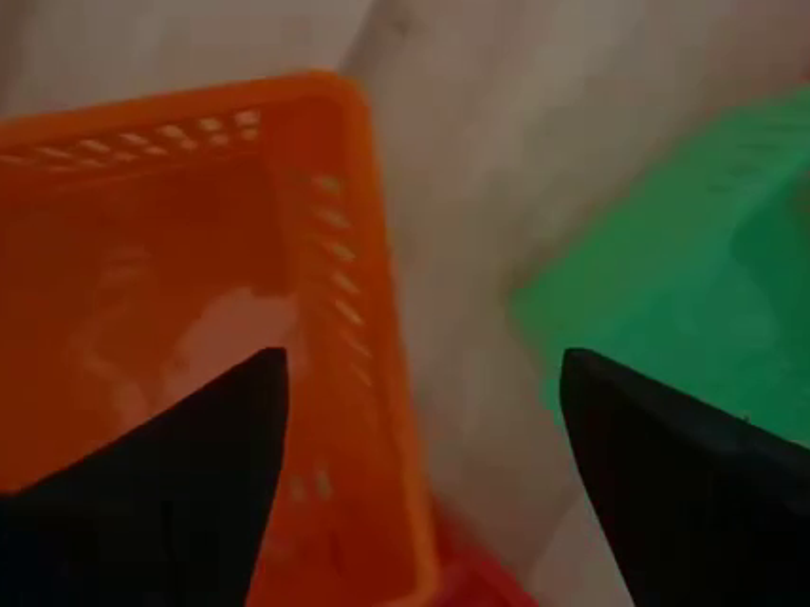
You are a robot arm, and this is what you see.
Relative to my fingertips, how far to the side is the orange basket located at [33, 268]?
Estimate: 10.0 cm left.
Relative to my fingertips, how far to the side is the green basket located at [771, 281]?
Estimate: 12.6 cm right.
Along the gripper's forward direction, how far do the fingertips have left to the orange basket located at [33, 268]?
About 5.4 cm.
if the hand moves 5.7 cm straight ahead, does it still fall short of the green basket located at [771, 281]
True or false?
true
